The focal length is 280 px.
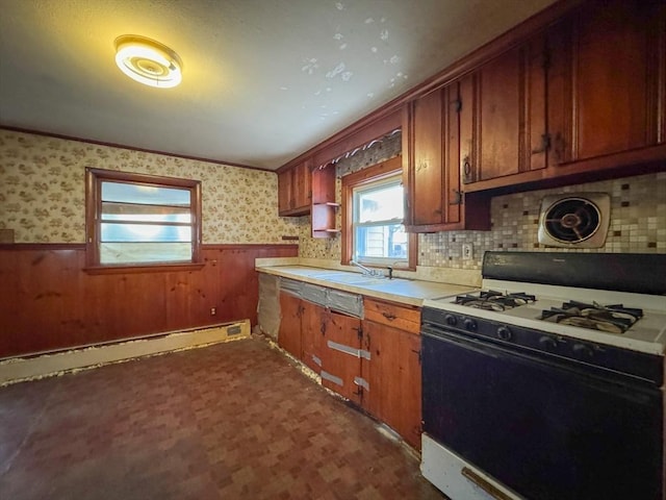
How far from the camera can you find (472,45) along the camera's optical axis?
1.51 meters

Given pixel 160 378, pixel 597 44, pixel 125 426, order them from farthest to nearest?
pixel 160 378 > pixel 125 426 > pixel 597 44

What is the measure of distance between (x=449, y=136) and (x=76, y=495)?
274cm

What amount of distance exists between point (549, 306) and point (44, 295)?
407cm

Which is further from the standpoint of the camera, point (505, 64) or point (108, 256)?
point (108, 256)

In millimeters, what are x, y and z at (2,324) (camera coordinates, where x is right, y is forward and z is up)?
(-3015, 2568, -679)

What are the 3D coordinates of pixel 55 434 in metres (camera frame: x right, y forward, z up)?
(-1.78, 1.81, -1.19)

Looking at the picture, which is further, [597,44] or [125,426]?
[125,426]

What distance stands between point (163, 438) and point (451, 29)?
285cm

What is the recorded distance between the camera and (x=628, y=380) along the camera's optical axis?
870 mm

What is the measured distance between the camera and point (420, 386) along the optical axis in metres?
1.55

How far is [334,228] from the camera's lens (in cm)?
328

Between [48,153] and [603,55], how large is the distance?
13.6 feet

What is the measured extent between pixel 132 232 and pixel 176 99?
178 cm

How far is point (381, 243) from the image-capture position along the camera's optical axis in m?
2.82

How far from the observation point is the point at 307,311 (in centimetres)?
259

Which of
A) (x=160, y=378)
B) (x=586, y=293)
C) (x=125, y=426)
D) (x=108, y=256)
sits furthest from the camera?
(x=108, y=256)

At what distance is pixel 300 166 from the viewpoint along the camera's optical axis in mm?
3438

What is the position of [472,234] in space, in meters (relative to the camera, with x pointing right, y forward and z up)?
(0.97, 1.95, 0.10)

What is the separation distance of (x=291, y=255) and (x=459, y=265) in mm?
2585

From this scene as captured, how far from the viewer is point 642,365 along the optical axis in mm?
843

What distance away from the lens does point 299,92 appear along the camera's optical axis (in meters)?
2.00

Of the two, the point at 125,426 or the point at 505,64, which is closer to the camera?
the point at 505,64
